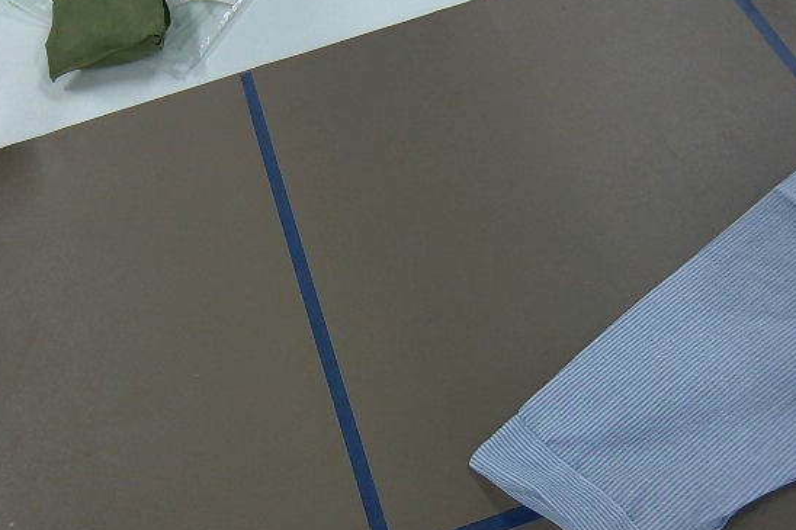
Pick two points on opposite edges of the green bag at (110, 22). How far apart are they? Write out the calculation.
Physical size ≈ 13.0 cm
Opposite edges: (45, 46), (165, 2)
Apparent size = √((165 - 45)² + (46 - 2)²) = 128 px
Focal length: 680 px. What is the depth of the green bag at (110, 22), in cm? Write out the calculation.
Depth = focal length · physical size / apparent size = 680 · 13.0 / 128 = 69.1 cm
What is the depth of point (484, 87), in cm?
52.9
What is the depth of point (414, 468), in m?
0.414
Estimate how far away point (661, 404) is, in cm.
41.2
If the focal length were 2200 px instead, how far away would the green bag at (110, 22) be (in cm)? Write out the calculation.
Depth = focal length · physical size / apparent size = 2200 · 13.0 / 128 = 223.4 cm
